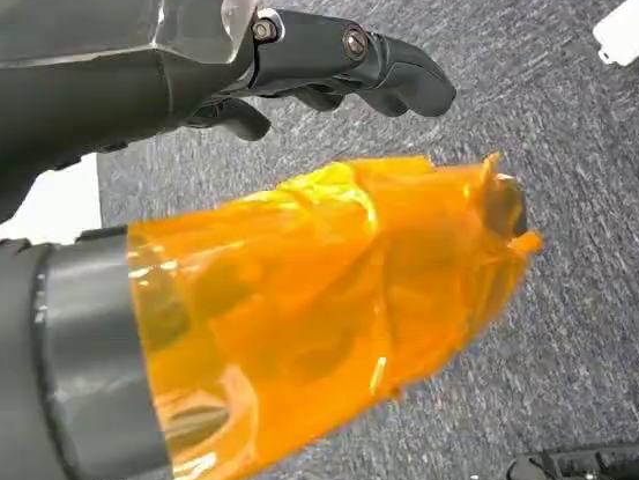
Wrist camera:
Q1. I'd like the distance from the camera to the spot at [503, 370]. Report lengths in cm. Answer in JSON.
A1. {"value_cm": 56.7}

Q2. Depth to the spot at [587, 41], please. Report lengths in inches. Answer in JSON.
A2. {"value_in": 21.2}

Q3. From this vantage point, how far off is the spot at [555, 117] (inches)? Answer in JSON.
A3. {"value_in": 21.9}

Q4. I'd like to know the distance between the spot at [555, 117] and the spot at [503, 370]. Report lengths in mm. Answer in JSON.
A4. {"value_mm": 297}

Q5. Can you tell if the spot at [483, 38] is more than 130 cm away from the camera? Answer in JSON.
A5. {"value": false}

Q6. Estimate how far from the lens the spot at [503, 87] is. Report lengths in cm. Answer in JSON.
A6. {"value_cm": 59.8}

